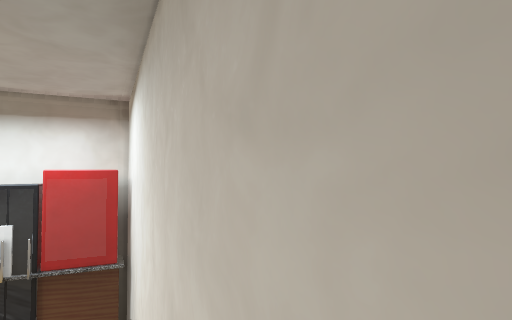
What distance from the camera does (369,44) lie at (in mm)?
364

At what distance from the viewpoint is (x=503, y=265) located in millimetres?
239

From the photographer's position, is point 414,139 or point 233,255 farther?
point 233,255

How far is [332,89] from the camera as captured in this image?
42.3 centimetres

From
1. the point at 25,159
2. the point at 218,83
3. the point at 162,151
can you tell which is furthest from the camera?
the point at 25,159

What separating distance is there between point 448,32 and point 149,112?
2.17m

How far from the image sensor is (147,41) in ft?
7.93

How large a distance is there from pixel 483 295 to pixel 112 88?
159.07 inches

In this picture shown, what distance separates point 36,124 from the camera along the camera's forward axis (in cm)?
392.0

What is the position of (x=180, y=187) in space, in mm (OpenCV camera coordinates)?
(-296, 108, 1279)

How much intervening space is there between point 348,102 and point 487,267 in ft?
0.72

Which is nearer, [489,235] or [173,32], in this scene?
[489,235]

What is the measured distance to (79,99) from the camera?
4126mm

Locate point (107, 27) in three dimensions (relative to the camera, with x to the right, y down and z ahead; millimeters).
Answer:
(-1014, -905, 2225)

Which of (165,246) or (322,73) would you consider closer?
(322,73)

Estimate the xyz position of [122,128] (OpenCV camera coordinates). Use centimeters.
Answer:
(-177.0, -41.8, 432.0)

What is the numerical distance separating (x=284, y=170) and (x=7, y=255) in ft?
12.40

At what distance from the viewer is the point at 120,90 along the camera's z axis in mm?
3825

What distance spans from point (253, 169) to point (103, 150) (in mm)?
4073

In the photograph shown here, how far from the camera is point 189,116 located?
115.4cm

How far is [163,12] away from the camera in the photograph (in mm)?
1731

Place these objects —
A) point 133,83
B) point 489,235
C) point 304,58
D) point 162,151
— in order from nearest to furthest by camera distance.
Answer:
point 489,235, point 304,58, point 162,151, point 133,83

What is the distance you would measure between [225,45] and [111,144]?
153.24 inches
